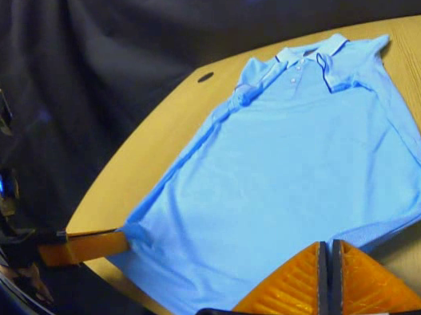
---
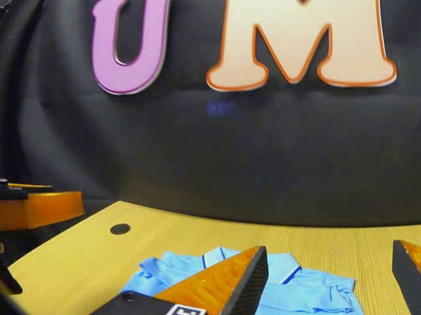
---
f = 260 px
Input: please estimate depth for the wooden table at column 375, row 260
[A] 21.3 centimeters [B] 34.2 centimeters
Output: B
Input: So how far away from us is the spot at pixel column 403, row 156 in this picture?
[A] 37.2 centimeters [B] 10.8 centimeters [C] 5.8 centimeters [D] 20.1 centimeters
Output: A
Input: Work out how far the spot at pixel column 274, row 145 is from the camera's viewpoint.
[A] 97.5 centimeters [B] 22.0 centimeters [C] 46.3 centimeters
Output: C
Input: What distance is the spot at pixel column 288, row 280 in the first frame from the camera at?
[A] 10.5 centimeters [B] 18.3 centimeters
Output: A
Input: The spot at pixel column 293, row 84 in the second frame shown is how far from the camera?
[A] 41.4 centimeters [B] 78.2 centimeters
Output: A
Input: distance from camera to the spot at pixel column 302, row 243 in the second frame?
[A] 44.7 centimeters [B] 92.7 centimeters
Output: A
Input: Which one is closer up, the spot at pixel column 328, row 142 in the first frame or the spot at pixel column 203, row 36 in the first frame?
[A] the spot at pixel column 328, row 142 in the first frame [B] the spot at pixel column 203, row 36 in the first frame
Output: A
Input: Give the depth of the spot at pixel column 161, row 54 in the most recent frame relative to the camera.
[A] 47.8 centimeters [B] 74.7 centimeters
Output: A
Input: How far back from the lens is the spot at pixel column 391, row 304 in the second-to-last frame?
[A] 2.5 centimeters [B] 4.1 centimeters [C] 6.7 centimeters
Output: C
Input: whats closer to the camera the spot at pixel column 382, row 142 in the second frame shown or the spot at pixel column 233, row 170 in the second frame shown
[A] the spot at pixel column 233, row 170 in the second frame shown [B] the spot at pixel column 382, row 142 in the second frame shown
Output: B
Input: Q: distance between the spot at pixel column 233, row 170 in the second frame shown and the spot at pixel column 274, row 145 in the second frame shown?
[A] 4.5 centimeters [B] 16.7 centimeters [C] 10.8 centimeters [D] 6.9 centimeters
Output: C
